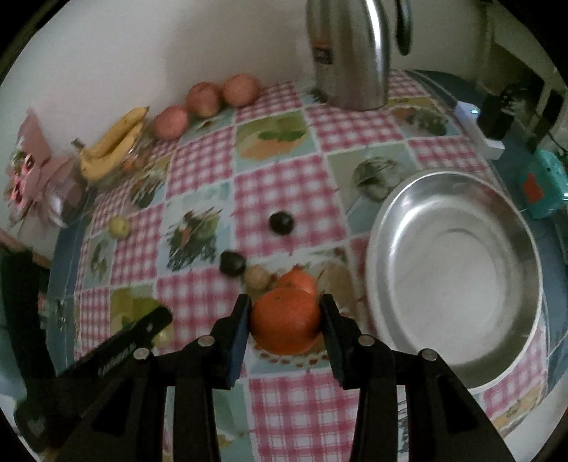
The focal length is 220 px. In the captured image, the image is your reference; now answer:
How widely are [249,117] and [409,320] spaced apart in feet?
1.235

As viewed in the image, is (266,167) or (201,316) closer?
(201,316)

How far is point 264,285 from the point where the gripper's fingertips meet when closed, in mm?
78

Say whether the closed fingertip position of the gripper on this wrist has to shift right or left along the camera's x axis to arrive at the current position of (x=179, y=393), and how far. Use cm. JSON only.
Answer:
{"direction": "left", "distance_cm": 3.1}

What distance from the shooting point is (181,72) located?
304 millimetres

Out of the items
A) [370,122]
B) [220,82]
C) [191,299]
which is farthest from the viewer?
[220,82]

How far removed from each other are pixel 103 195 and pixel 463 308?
0.684 meters

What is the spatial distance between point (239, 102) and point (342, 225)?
306mm

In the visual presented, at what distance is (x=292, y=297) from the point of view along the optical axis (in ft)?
0.356

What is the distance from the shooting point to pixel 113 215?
1.095 ft

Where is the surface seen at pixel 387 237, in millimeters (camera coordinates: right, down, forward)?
(99, -6, 190)

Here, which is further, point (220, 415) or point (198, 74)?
point (198, 74)

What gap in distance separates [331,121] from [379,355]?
0.315 m

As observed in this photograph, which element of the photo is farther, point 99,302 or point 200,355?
point 99,302

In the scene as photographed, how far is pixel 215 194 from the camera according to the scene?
0.925ft

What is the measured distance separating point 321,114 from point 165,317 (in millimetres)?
338

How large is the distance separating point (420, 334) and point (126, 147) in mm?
547

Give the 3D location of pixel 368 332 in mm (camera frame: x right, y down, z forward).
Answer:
(79, 81, 178)

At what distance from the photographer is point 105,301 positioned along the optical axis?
0.871 ft

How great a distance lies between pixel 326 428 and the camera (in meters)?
0.147

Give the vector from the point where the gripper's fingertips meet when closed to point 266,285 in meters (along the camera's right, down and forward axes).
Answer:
(-0.017, 0.002, 0.076)

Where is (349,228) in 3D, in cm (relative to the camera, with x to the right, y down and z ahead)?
(6.9, -1.6, 21.9)

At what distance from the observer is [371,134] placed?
258mm

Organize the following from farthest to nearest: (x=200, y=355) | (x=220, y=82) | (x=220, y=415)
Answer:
(x=220, y=82)
(x=220, y=415)
(x=200, y=355)

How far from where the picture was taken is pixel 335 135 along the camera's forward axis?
270 mm

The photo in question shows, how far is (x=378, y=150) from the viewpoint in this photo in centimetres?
24.6

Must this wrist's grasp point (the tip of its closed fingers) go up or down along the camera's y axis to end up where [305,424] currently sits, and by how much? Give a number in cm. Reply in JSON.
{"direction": "down", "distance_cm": 13.4}
